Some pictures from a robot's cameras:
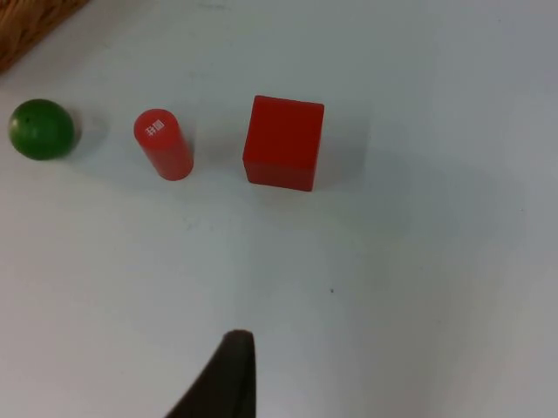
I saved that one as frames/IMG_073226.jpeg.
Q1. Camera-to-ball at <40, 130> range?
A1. 37.1 cm.

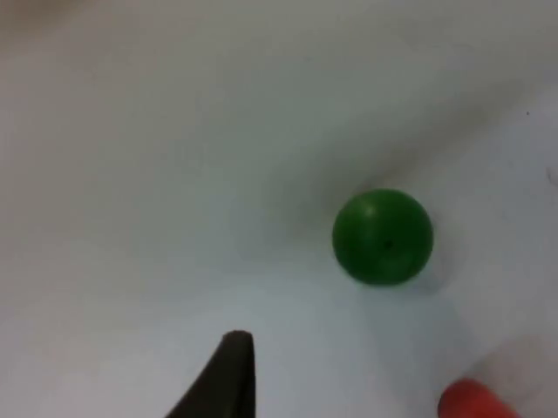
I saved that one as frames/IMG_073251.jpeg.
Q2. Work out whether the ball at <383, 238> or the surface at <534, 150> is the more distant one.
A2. The surface at <534, 150>.

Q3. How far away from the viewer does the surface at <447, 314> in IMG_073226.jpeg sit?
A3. 36.1 cm.

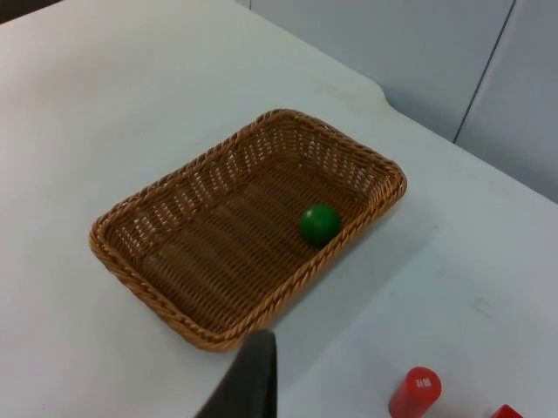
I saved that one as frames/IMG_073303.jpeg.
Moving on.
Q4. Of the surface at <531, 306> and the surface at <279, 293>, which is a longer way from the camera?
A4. The surface at <531, 306>.

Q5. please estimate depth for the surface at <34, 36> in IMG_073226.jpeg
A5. 42.4 cm.

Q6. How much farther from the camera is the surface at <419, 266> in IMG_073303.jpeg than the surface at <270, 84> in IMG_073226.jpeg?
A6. 16.2 cm.

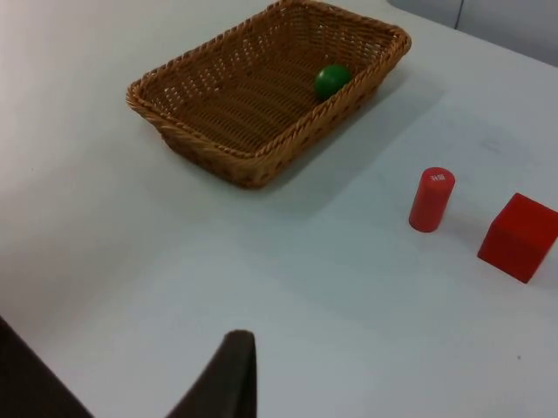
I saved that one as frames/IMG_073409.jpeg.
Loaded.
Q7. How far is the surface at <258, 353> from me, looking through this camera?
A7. 42.3 cm.

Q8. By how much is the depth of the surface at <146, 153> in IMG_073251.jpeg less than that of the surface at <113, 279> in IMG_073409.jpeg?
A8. 21.3 cm.

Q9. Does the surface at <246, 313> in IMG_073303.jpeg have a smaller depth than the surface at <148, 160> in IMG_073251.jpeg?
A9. No.

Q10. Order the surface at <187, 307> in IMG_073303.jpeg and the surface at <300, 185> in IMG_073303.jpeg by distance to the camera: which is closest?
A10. The surface at <187, 307> in IMG_073303.jpeg.

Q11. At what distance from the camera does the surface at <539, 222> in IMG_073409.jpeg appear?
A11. 44.7 cm.

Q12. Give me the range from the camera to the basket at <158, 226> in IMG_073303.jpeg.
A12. 55.8 cm.

